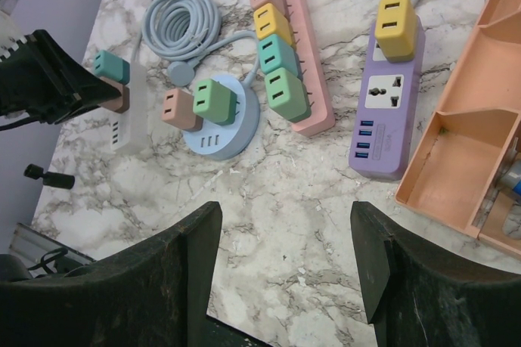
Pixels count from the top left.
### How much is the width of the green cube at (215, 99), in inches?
1.9 in

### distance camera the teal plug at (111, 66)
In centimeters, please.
50.2 cm

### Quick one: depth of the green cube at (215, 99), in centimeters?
36.9 cm

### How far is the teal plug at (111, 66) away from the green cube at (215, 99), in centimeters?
25.0 cm

